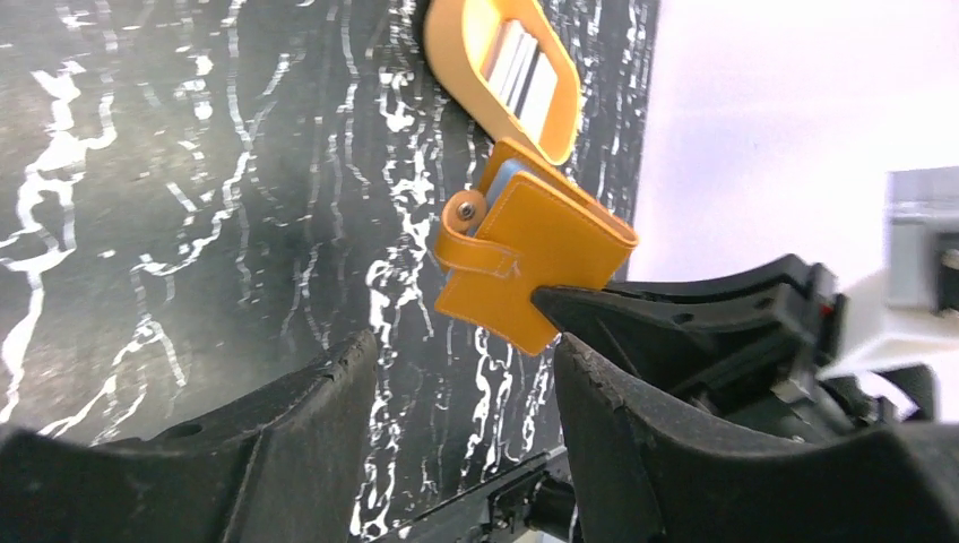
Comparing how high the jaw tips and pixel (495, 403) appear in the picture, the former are higher.
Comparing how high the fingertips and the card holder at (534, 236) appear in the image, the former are lower.
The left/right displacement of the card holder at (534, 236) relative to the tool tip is 3.4 cm right.
